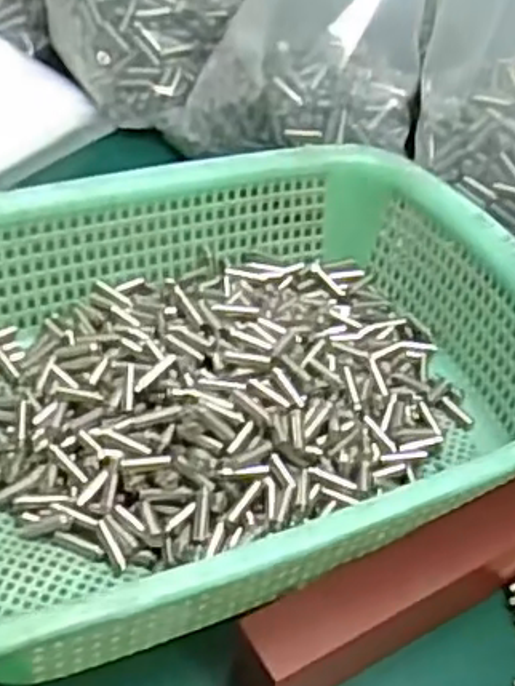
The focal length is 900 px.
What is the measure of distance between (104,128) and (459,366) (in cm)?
28.6

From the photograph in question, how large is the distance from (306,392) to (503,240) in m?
0.122

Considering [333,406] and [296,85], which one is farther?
[296,85]

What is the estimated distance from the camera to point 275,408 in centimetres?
37.3

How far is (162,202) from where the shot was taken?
1.454 ft

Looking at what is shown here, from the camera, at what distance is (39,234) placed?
42.4 centimetres

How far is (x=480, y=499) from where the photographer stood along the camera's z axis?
1.170 ft

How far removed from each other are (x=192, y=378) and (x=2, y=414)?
0.280ft

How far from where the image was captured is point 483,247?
0.418 m

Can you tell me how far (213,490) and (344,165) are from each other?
19.3cm

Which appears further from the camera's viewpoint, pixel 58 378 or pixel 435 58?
pixel 435 58

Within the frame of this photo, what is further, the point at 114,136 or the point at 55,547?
the point at 114,136

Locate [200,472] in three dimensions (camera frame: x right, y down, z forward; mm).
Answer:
(-22, 51, 357)

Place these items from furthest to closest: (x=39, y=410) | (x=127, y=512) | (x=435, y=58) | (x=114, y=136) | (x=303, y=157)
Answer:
(x=114, y=136) → (x=435, y=58) → (x=303, y=157) → (x=39, y=410) → (x=127, y=512)

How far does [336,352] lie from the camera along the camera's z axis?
15.94 inches

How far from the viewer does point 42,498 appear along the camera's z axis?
367mm

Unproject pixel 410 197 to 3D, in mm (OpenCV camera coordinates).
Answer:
(78, -74, 454)

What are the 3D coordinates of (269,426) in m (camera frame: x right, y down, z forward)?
(0.005, 0.034, 0.366)

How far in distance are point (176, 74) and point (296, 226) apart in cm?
15.3

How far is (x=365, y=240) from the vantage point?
1.591ft

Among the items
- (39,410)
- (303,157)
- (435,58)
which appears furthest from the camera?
(435,58)

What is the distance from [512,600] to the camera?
1.190ft

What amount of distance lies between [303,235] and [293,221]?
1.0 centimetres
